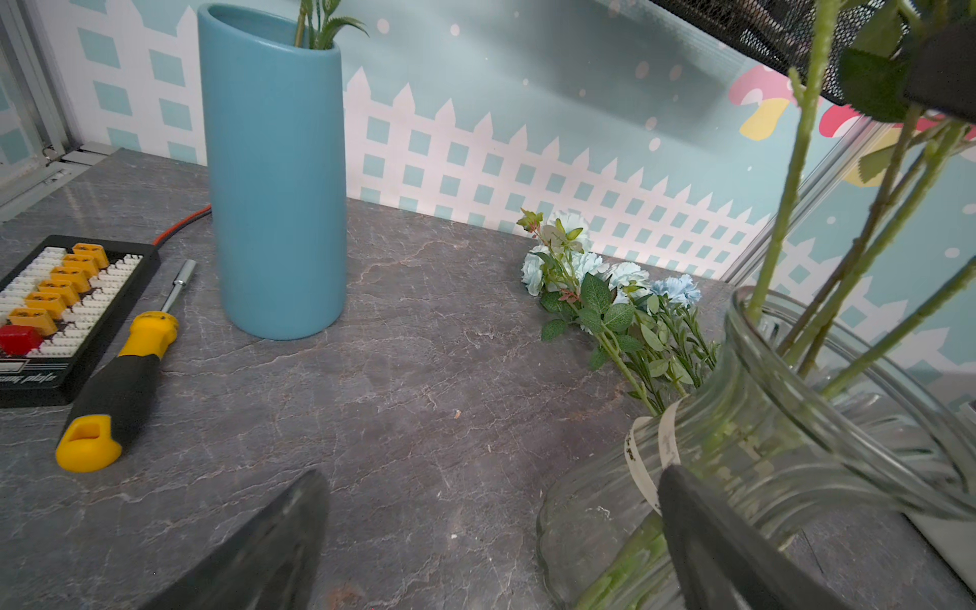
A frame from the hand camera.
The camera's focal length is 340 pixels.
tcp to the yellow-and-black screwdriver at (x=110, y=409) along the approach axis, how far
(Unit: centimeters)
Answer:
Roughly 8.7 centimeters.
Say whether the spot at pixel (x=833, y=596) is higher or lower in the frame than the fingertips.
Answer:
The spot at pixel (x=833, y=596) is lower in the frame.
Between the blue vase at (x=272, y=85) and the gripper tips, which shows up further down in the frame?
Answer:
In the frame, the gripper tips appear further down.
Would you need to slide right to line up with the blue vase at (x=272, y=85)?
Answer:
no
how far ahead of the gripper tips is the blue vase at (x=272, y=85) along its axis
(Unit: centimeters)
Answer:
15.4 centimeters forward.
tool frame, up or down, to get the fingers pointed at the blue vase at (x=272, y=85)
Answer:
Move up.
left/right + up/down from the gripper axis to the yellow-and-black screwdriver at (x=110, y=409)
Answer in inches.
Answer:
Shift 8.8 inches left and 2.3 inches down.
